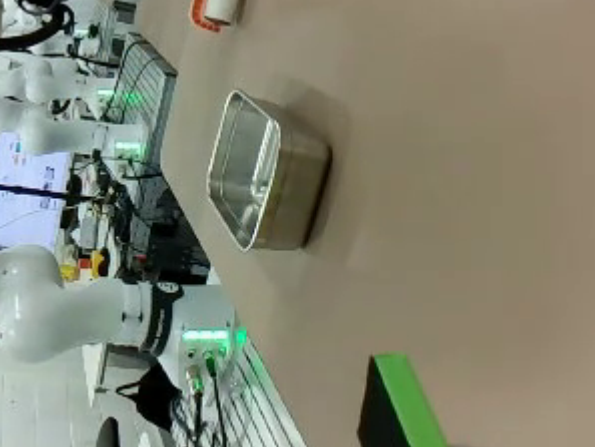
Q1. From the camera's point of view, is the spot at pixel (377, 95) or the spot at pixel (199, 141) farther away?
1) the spot at pixel (377, 95)
2) the spot at pixel (199, 141)
A1. 2

Q2. Range to the spot at pixel (153, 87)?
1) 1818.4 centimetres
2) 913.4 centimetres
3) 458.8 centimetres
4) 230.5 centimetres
A2. 4

Q3. The spot at pixel (577, 357) and the spot at pixel (131, 157): how much farther off is the second one?
1) 100.6 centimetres
2) 186.3 centimetres
A3. 2

Q4. need distance the spot at pixel (377, 95) to the spot at pixel (577, 357)
1) 59.9 centimetres
2) 30.4 centimetres
A4. 2

Q5. Seen from the camera, which is farther off, the spot at pixel (567, 153) or the spot at pixel (193, 327)?
1) the spot at pixel (193, 327)
2) the spot at pixel (567, 153)
A5. 1

Q6. how far apart the spot at pixel (199, 141) and the spot at pixel (567, 153)
1) 43.1 centimetres
2) 25.0 centimetres
3) 74.5 centimetres
4) 14.4 centimetres
A6. 3

